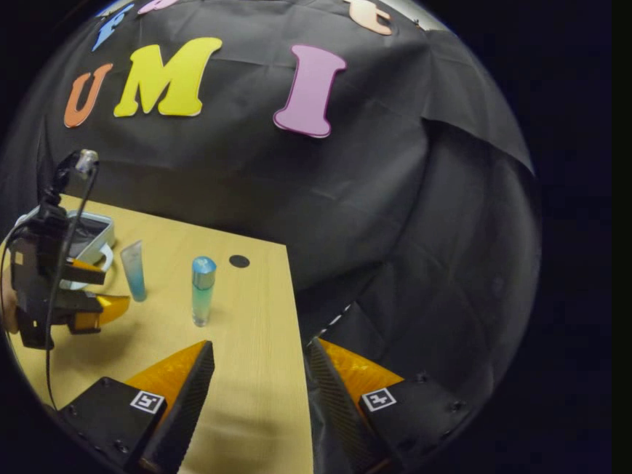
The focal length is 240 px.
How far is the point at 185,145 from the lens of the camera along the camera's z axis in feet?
1.829

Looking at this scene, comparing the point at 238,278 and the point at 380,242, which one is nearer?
the point at 238,278

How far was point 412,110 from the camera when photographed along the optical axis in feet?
2.180

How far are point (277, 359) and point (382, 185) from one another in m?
0.654

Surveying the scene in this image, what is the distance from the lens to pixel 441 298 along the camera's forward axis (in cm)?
69.5

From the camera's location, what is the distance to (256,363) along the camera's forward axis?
1.146 feet

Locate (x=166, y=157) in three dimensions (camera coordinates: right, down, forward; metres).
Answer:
(-0.415, -0.282, 0.564)

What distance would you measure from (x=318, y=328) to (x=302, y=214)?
0.667m

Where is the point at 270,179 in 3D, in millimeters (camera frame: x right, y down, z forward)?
(-123, -190, 659)

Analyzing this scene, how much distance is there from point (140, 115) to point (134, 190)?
29.1cm

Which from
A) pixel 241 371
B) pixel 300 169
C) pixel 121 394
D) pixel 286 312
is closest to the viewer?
pixel 121 394

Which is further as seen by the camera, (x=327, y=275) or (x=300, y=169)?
(x=327, y=275)

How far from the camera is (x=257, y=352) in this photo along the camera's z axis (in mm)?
372

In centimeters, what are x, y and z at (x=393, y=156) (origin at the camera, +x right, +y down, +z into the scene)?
(27.0, -30.0, 72.9)

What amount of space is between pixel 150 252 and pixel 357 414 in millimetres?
614

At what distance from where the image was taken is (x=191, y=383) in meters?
0.077

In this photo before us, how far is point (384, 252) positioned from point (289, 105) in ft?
2.151

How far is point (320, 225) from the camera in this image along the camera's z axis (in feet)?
2.547

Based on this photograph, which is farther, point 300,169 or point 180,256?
point 300,169

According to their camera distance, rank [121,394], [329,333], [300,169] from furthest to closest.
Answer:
[329,333]
[300,169]
[121,394]

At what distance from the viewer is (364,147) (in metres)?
0.684

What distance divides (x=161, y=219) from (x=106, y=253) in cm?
30.0

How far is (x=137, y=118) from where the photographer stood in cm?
49.4
